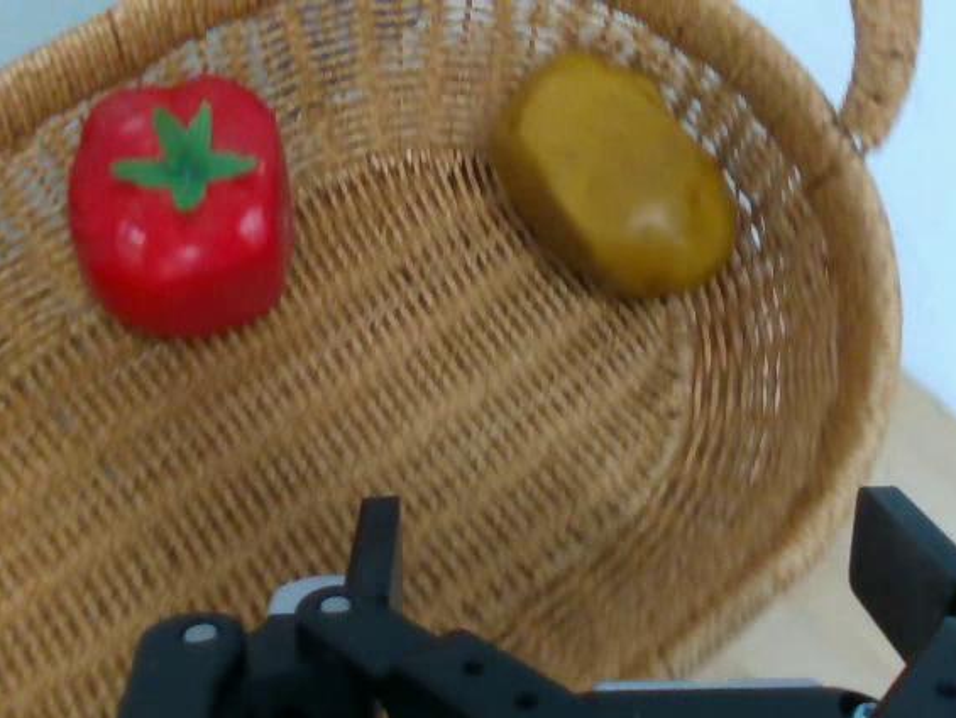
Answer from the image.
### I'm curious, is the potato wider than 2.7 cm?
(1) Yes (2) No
(1) Yes

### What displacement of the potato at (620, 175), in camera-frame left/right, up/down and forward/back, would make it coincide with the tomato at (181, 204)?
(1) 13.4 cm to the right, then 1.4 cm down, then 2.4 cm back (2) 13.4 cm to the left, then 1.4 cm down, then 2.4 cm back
(2) 13.4 cm to the left, then 1.4 cm down, then 2.4 cm back

